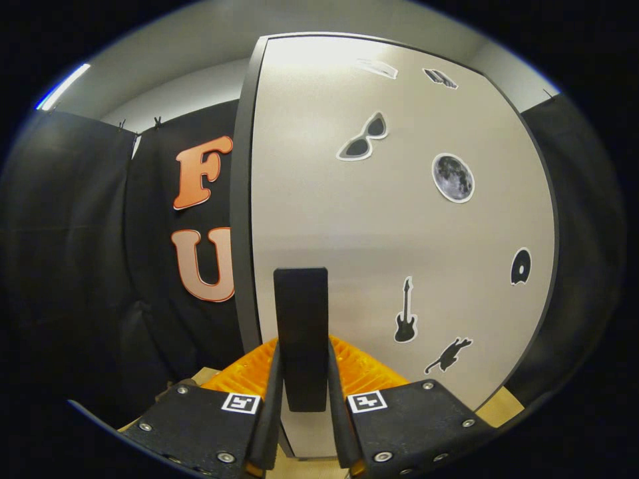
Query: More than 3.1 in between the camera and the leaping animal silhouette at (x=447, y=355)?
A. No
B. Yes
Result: B
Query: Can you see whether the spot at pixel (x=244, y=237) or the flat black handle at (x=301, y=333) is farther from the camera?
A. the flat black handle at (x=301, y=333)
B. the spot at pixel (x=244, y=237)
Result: B
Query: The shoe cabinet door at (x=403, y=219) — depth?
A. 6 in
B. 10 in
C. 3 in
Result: A
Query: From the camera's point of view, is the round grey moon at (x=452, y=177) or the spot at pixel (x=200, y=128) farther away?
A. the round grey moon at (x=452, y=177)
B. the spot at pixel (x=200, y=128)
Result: B
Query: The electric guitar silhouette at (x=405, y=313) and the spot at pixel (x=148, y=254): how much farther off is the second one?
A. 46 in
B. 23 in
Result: B
